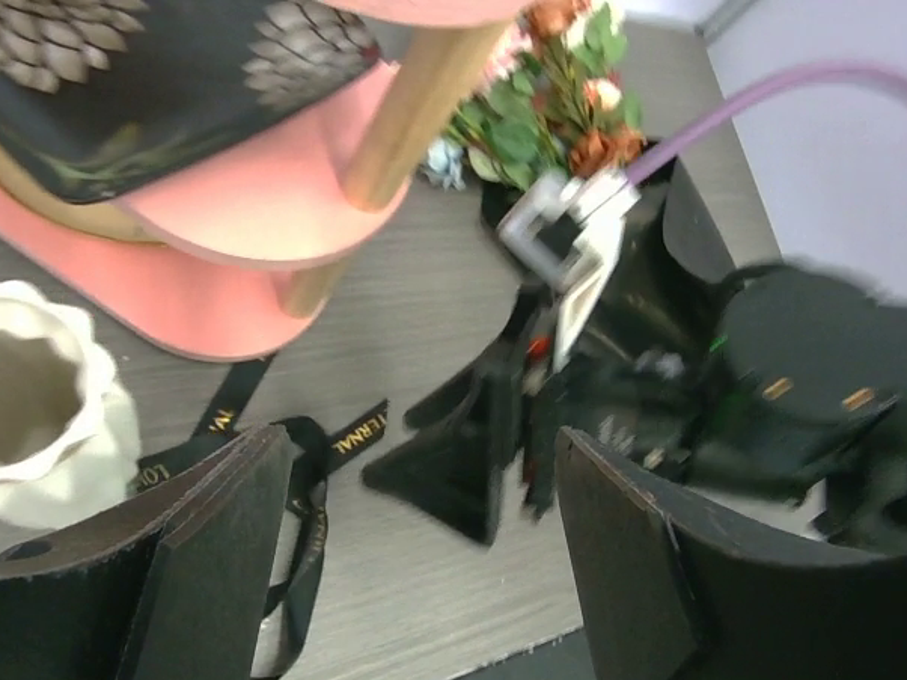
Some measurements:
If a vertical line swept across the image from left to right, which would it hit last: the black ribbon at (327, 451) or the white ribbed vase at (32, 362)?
the black ribbon
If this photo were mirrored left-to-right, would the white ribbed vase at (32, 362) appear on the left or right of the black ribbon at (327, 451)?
right
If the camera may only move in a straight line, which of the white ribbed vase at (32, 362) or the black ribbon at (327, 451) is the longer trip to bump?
the black ribbon
